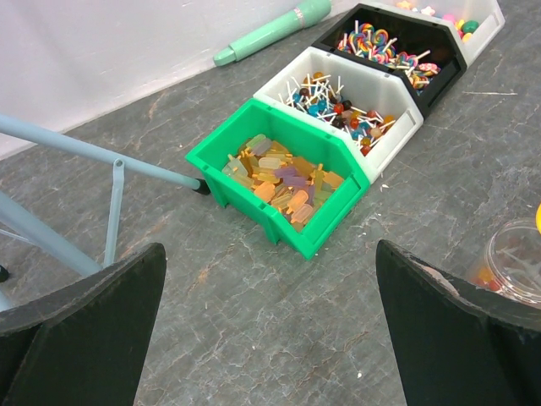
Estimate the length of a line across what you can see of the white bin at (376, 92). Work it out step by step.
Real span: about 18.5 cm
Edges: (291, 62), (404, 144)
Span in the image = sqrt((404 - 291)^2 + (144 - 62)^2) = 140 px
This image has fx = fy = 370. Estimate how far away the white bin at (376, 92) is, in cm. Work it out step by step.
Distance = focal length * real span / span in the image = 370 * 18.5 / 140 = 48.9 cm
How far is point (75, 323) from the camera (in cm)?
8.0
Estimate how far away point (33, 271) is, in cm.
47.0
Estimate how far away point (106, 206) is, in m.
0.511
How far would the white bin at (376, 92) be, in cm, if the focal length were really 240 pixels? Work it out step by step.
Distance = focal length * real span / span in the image = 240 * 18.5 / 140 = 31.7 cm
